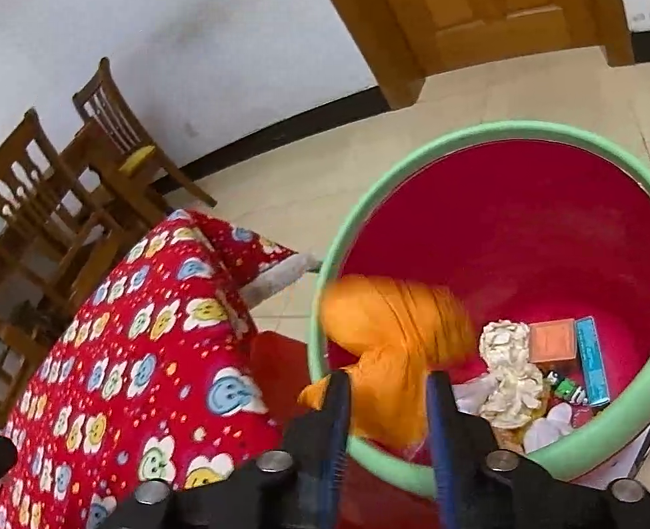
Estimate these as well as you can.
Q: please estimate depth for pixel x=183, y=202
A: approximately 2.25 m
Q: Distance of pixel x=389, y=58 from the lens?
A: approximately 1.46 m
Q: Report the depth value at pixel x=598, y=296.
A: approximately 0.32 m
